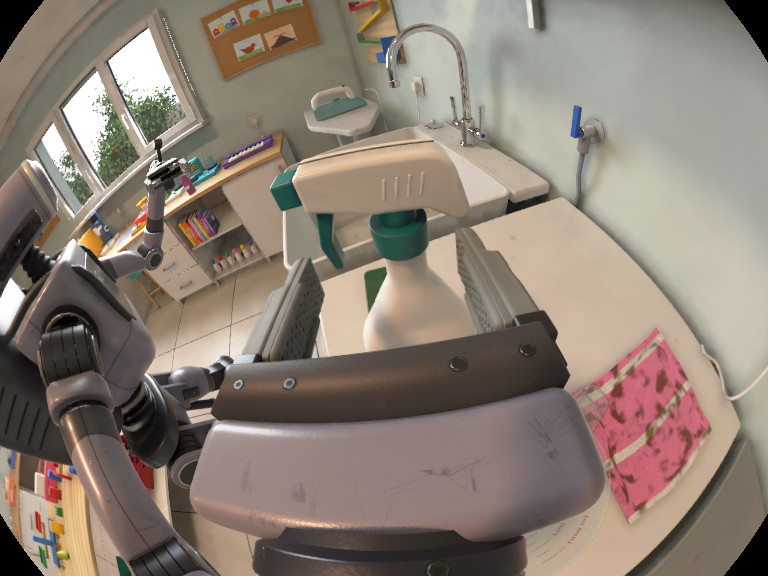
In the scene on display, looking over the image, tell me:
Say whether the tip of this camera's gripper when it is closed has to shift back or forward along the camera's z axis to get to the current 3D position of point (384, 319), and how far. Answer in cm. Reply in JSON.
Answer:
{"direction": "forward", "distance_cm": 4.6}

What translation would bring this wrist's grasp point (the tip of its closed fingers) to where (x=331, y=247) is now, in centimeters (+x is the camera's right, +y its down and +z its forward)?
(-3.1, -0.9, -0.1)

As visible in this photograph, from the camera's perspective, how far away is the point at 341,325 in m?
0.385

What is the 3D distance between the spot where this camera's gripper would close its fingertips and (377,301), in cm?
5.7

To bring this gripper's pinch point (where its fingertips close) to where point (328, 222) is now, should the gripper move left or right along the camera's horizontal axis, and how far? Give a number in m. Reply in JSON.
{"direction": "left", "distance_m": 0.030}

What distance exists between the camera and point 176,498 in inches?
33.91

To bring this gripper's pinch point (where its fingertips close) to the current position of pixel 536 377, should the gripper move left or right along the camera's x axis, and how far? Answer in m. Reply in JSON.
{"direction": "right", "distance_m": 0.033}

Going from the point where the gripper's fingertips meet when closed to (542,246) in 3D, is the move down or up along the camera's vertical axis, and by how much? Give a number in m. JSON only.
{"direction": "up", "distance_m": 0.057}

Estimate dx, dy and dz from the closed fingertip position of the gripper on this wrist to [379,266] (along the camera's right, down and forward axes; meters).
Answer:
(-0.008, -0.022, 0.292)

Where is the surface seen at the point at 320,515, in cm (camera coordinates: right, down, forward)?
(-1.2, 4.2, 3.6)

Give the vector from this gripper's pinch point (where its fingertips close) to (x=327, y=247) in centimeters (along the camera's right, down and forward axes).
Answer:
(-3.3, -0.9, -0.2)

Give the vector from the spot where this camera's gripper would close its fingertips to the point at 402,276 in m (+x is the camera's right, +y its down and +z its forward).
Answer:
(0.011, 0.007, 0.012)

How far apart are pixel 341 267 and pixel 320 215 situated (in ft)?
0.133

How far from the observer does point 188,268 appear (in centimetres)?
164.5

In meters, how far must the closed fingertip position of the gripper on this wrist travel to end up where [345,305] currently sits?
0.264

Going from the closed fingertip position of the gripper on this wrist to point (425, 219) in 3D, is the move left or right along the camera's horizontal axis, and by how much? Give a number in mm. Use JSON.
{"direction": "right", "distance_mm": 22}

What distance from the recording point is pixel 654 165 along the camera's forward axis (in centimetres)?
23.2

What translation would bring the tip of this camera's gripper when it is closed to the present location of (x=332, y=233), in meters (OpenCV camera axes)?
(-0.030, -0.016, -0.007)
